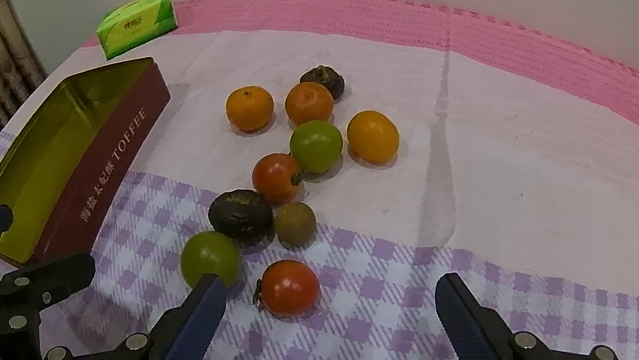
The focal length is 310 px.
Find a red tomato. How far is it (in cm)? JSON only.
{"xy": [290, 287], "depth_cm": 15.1}
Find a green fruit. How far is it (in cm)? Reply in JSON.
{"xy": [209, 257], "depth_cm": 15.4}
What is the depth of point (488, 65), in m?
0.30
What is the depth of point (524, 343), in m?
0.07
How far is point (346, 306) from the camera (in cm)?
16.7
